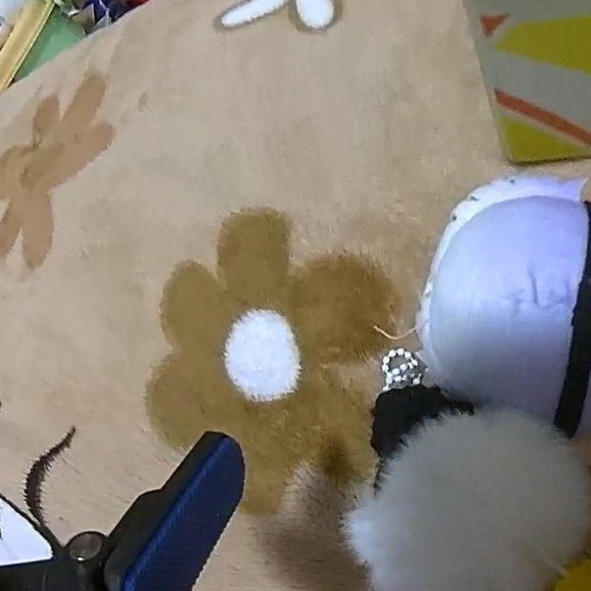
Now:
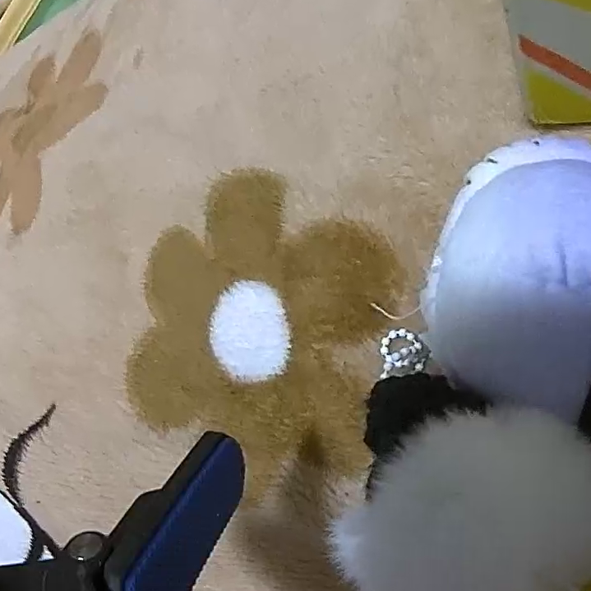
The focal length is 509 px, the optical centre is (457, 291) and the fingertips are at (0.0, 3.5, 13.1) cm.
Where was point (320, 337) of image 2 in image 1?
[327, 358]
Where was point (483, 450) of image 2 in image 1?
[473, 446]
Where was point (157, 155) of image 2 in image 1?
[167, 194]
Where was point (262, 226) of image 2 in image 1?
[270, 260]
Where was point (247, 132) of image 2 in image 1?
[252, 173]
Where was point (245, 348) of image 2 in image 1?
[259, 371]
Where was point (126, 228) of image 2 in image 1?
[140, 263]
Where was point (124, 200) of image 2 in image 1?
[137, 237]
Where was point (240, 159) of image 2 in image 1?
[247, 198]
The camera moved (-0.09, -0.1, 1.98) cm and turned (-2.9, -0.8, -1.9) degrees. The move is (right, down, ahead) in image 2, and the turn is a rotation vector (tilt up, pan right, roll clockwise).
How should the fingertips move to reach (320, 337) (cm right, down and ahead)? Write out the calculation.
Same point in image 1: (327, 358)
Lens distortion: small
Corrected for the turn = (327, 358) rotated by (2.9, 0.8, 1.9) degrees = (333, 328)
Parallax in x = 333 - 320 = 13 px
Pixels from centre = 333 - 457 = -124 px
Depth = (focal length * move right - pixels from centre * move ahead) / parallax = (509 * (-0.09) - (-124) * 1.98) / 13 = (-45.81 - (-245.52)) / 13 = 199.71 / 13 = 15.4 cm
Right of the camera ~ -4.3 cm
Down from the camera ~ 1.4 cm
Offset = (right, down, depth) - fingertips = (-4.3, 1.4, 15.4) - (0.0, 3.5, 13.1) = (-4.3, -2.1, 2.3) cm
Between the fingers? no
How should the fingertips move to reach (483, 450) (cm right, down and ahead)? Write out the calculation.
Same point in image 1: (473, 446)
Lens distortion: small
Corrected for the turn = (473, 446) rotated by (2.9, 0.8, 1.9) degrees = (475, 419)
Parallax in y = 419 - 450 = -31 px
Pixels from centre = 419 - 291 = 128 px
Depth = (focal length * move down - pixels from centre * move ahead) / parallax = (509 * (-0.1) - 128 * 1.98) / (-31) = (-50.9 - 253.44) / (-31) = -304.34 / (-31) = 9.8 cm
Right of the camera = (x - centre x) * depth / focal length = (483 - 457) * 9.8 / 509 = 0.5 cm
Down from the camera = (y - centre y) * depth / focal length = (450 - 291) * 9.8 / 509 = 3.1 cm
Offset = (right, down, depth) - fingertips = (0.5, 3.1, 9.8) - (0.0, 3.5, 13.1) = (0.5, -0.4, -3.3) cm
Between the fingers? maybe
